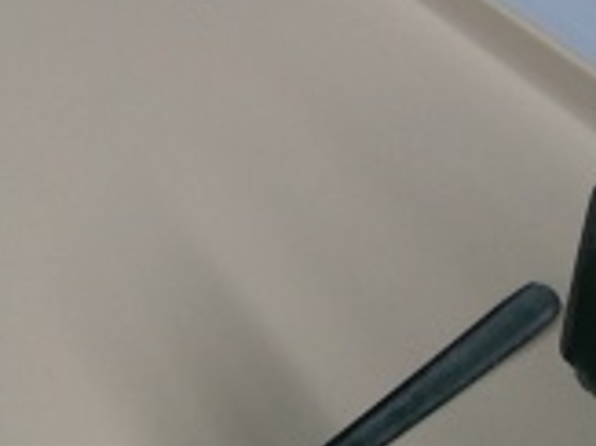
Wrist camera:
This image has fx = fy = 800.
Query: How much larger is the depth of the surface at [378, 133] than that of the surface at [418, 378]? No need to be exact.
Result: 4 centimeters.
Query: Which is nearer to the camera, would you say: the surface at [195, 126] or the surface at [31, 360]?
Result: The surface at [31, 360].
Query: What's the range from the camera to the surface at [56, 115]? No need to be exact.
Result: 24 centimeters.
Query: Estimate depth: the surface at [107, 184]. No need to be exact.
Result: 22 centimeters.
